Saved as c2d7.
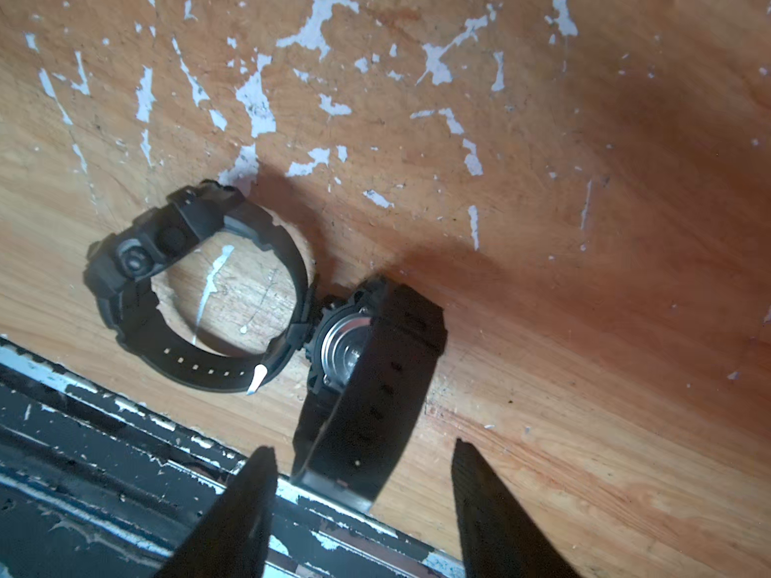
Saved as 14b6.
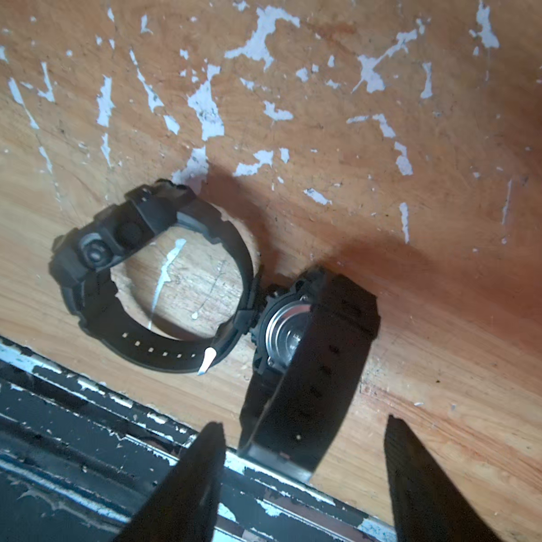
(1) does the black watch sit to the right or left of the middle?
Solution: Left.
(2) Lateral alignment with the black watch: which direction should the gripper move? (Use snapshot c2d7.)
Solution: Left.
